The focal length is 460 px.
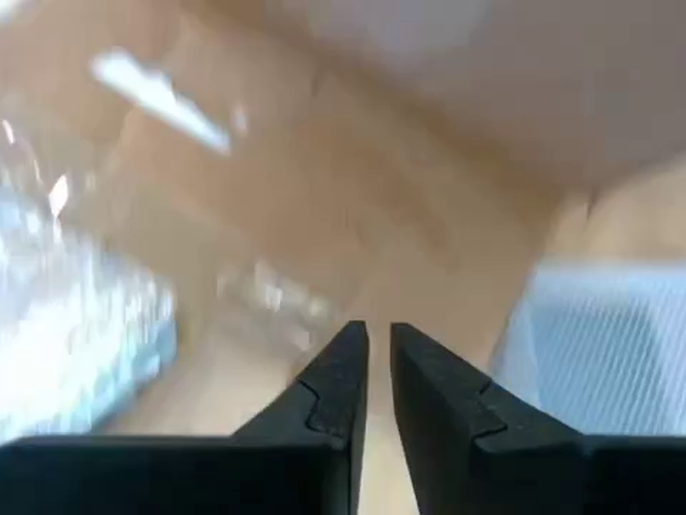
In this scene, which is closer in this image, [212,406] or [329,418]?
[329,418]

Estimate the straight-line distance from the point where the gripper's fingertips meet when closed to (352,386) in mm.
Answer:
39

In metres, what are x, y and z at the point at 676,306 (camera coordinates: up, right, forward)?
(-0.026, 0.175, 0.243)

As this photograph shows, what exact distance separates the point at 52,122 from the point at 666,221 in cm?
34.3

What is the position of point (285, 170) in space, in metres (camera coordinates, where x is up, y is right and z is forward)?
(0.048, -0.032, 0.255)

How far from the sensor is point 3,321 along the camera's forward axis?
235 millimetres

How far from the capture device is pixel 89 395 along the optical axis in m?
0.232

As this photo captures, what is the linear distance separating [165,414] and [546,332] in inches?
8.10

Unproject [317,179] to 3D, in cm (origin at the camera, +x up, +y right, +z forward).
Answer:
(4.3, -1.4, 25.5)

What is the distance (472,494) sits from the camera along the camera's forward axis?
0.057 metres

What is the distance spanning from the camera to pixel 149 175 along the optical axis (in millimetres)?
250

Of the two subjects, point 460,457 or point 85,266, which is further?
point 85,266

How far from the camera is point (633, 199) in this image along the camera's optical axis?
0.262 metres

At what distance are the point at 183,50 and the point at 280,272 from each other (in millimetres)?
136

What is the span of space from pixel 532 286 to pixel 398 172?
9.7 cm

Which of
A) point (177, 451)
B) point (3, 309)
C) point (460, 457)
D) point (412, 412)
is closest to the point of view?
point (177, 451)

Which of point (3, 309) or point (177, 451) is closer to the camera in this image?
point (177, 451)

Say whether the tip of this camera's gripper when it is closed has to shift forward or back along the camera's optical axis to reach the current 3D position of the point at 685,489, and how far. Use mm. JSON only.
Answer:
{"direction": "back", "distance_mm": 74}

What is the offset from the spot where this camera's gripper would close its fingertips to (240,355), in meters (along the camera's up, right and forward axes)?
(-0.032, -0.063, 0.135)

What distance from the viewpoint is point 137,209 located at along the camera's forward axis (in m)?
0.248

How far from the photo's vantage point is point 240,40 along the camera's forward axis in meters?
0.259

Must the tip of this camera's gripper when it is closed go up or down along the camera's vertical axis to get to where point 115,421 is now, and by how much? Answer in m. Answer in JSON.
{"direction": "down", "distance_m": 0.065}

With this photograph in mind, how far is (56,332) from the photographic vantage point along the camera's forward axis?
23.7cm

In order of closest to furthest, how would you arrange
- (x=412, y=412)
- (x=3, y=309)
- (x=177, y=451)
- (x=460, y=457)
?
(x=177, y=451) → (x=460, y=457) → (x=412, y=412) → (x=3, y=309)

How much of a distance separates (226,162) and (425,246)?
11.8cm

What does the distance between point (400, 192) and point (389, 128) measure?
1.46 inches

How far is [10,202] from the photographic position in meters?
0.238
